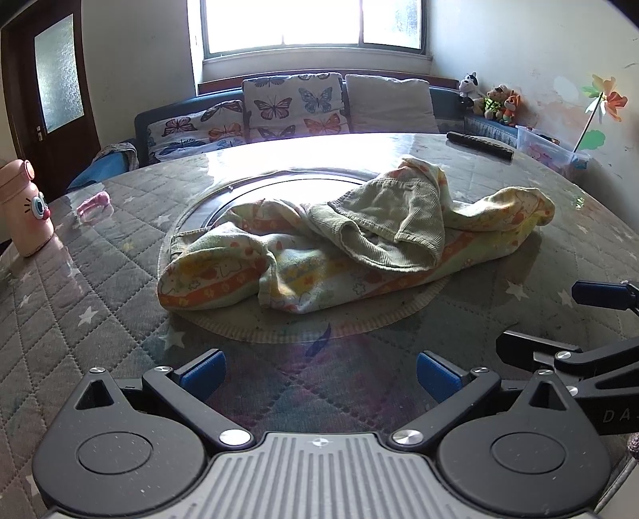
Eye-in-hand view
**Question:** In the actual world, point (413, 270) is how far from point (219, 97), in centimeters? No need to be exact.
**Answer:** 186 centimeters.

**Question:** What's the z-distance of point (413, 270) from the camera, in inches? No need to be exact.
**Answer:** 8 inches.

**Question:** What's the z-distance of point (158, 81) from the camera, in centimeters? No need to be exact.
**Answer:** 140 centimeters.

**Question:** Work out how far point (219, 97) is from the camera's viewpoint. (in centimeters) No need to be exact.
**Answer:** 150 centimeters.

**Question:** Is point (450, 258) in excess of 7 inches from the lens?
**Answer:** Yes.

